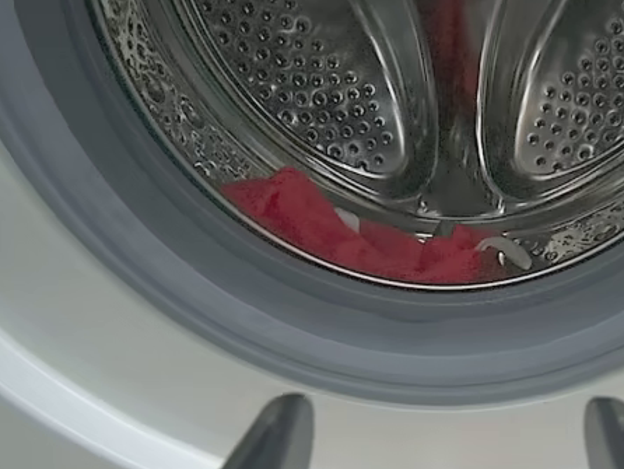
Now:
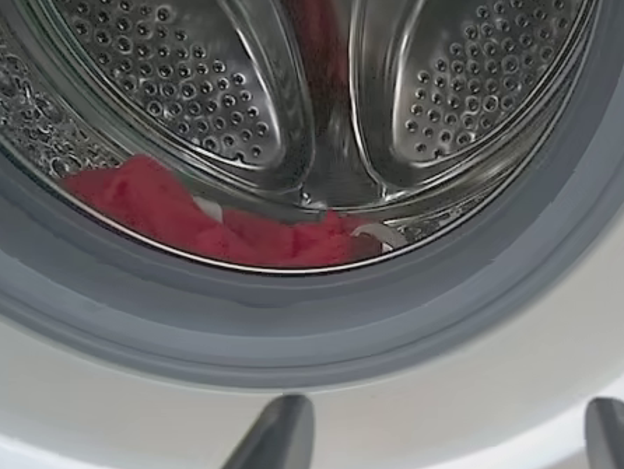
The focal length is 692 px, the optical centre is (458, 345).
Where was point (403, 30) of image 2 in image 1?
[535, 44]
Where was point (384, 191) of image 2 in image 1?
[500, 202]
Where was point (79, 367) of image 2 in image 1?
[239, 373]
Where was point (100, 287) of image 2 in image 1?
[269, 300]
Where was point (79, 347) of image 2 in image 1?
[241, 355]
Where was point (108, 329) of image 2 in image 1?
[271, 340]
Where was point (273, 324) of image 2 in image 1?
[427, 342]
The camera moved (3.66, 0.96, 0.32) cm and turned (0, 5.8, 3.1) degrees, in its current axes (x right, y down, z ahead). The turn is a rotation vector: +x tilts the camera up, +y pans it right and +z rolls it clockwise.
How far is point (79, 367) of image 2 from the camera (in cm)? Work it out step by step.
Match in image 1: (239, 373)
Lens distortion: small
Without the rotation = (239, 373) rotated by (0, -5.8, -3.1) degrees = (161, 388)
Shift in x = 161 - 79 = 82 px
Pixels from centre = 161 - 458 = -297 px
Depth = (focal length * move right - pixels from centre * move ahead) / shift = (692 * 3.66 - (-297) * 0.32) / 82 = (2532.72 - (-95.04)) / 82 = 2627.76 / 82 = 32.0 cm
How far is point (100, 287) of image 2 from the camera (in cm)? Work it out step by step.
Match in image 1: (269, 300)
Lens distortion: small
Without the rotation = (269, 300) rotated by (0, -5.8, -3.1) degrees = (189, 311)
Shift in x = 189 - 100 = 89 px
Pixels from centre = 189 - 458 = -269 px
Depth = (focal length * move right - pixels from centre * move ahead) / shift = (692 * 3.66 - (-269) * 0.32) / 89 = (2532.72 - (-86.08)) / 89 = 2618.8 / 89 = 29.4 cm
